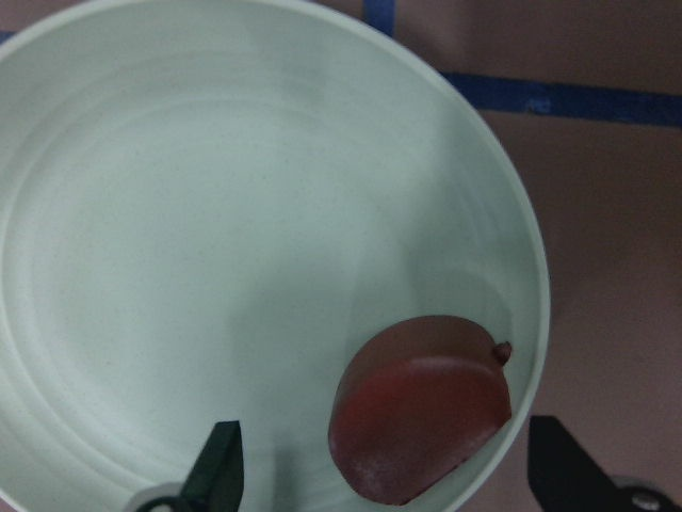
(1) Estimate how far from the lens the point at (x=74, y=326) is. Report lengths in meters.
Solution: 0.173
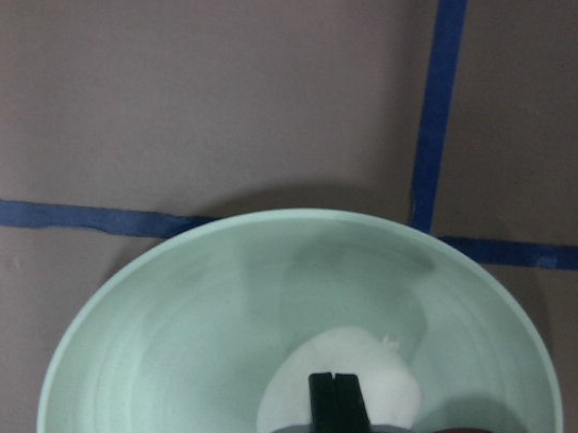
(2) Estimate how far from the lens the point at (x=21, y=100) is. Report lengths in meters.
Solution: 0.177
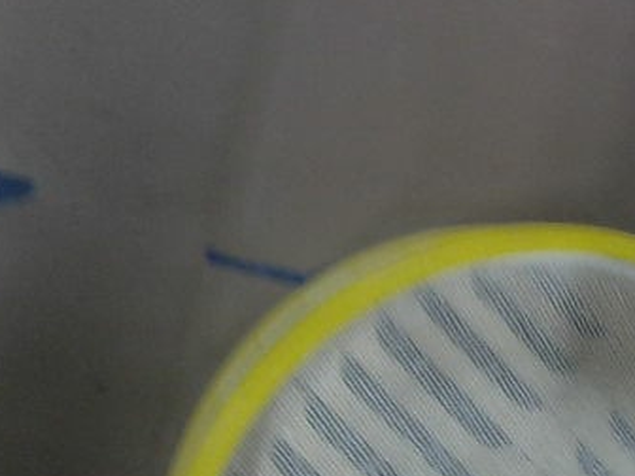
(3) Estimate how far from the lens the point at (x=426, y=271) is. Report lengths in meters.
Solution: 0.235
